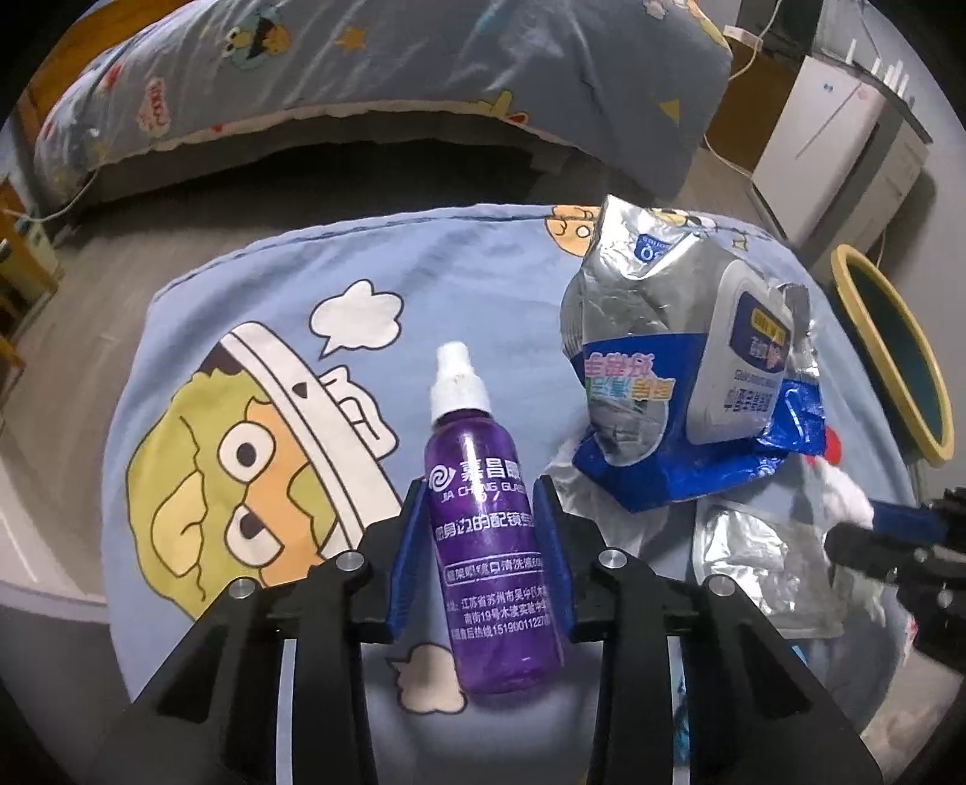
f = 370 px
depth of the purple spray bottle
Tell me briefly.
The purple spray bottle appears at a camera distance of 8.4 cm.
Quick one: is the purple spray bottle under 6 cm wide?
Yes.
Could you estimate how far the blue wet-wipe pack at (692, 355) is from the camera? Tell me briefly.
The blue wet-wipe pack at (692, 355) is at a depth of 9.2 cm.
